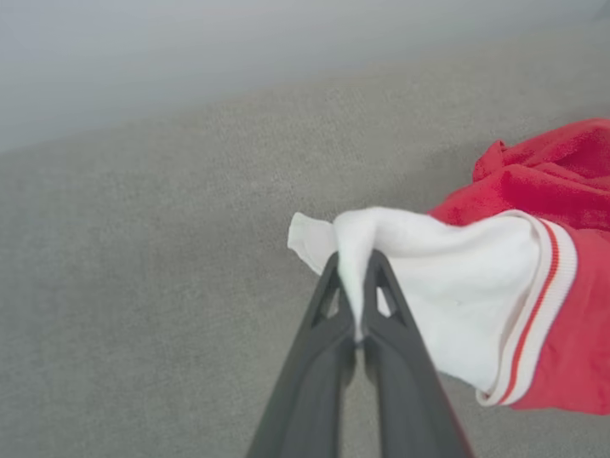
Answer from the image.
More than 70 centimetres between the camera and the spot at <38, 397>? no
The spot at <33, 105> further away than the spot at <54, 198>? yes
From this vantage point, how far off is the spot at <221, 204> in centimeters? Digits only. 33.8
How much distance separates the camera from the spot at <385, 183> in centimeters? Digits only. 33.6
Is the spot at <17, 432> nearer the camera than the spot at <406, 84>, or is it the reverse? spot at <17, 432>
